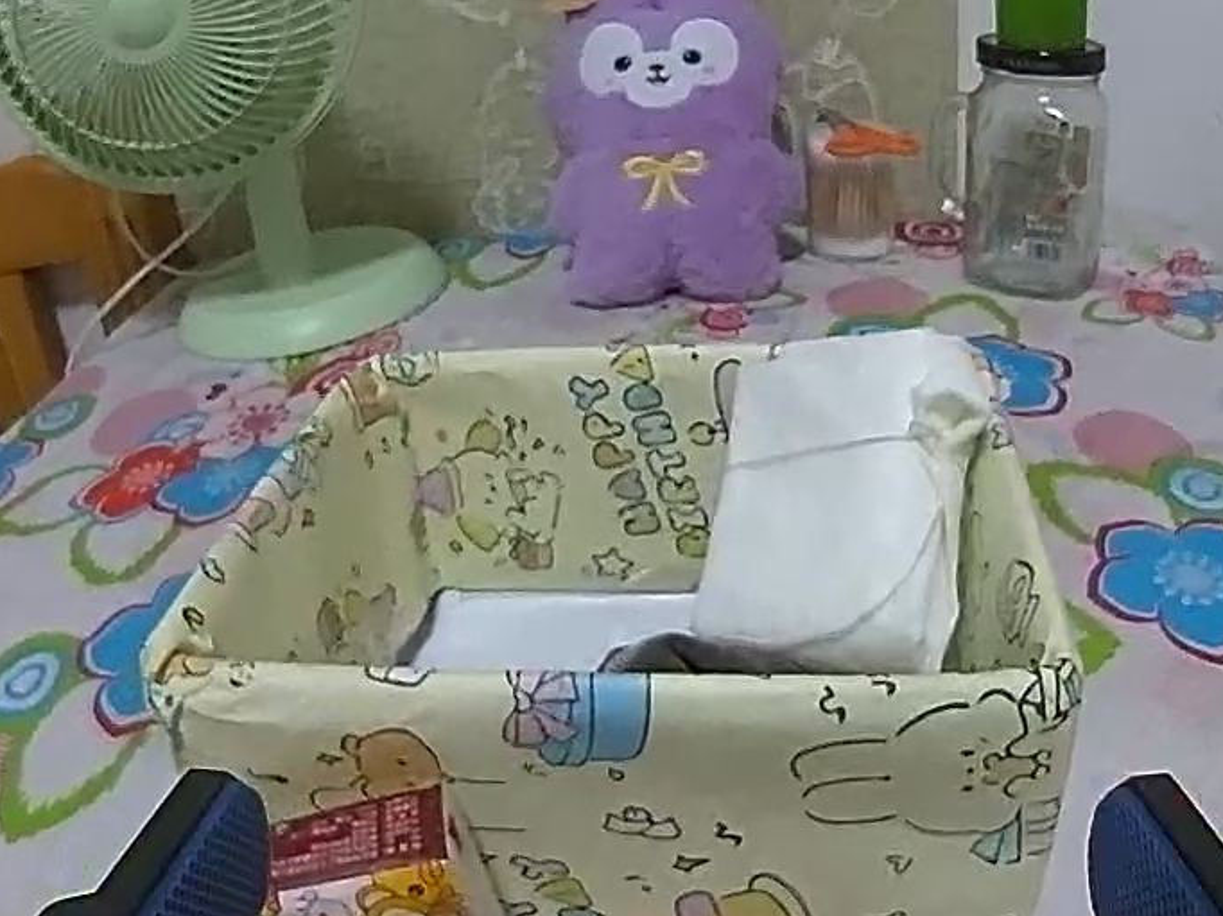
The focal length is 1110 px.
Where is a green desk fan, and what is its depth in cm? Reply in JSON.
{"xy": [180, 60], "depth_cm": 48.1}
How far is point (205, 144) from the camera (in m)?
0.521
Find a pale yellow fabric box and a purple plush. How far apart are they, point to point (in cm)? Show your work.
Pale yellow fabric box: pixel (775, 816), depth: about 22.2 cm
Purple plush: pixel (667, 133), depth: about 59.6 cm
Difference in the image plane: about 26.5 cm
Depth difference = 59.6 - 22.2 = 37.4 cm
Total distance = sqrt(difference in the image plane^2 + depth difference^2) = sqrt(26.5^2 + 37.4^2) = 45.8 cm
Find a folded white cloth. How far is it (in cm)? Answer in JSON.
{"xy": [836, 518], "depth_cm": 28.1}
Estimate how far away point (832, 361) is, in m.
0.300
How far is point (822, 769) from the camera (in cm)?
21.2
